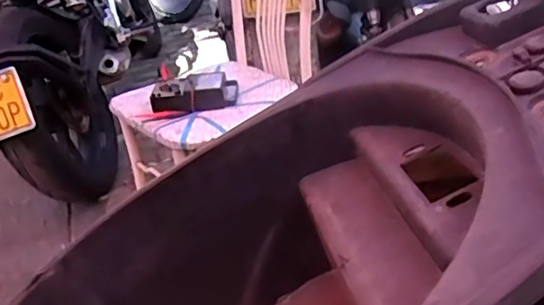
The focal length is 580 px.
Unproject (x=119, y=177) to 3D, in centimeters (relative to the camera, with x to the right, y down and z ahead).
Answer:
(-51.6, 8.6, 195.3)

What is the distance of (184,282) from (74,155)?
143.9cm

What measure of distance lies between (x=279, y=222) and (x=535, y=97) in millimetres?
252

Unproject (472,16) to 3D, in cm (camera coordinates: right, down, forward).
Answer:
(13.1, -8.9, 37.6)

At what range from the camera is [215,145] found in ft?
1.509

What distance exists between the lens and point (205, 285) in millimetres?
524

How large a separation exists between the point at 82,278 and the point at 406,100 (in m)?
0.307

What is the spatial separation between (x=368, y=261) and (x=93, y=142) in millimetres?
1726

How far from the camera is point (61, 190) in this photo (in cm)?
167.6

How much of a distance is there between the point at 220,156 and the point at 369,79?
14.0 cm

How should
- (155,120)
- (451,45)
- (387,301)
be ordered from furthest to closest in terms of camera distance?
(155,120), (451,45), (387,301)

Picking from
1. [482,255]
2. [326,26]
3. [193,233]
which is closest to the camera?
[482,255]

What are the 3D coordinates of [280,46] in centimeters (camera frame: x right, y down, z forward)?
(2.3, -27.4, 148.5)

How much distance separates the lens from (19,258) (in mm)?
1665

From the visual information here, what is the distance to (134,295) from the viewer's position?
1.679 feet

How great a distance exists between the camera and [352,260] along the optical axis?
1.210 ft

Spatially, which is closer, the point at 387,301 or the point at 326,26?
the point at 387,301

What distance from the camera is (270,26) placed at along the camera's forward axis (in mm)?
1493

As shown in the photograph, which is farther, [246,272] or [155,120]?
[155,120]

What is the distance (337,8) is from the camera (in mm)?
2021

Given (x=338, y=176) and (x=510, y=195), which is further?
(x=338, y=176)

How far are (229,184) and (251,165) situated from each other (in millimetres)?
26

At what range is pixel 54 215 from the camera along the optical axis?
1.847m
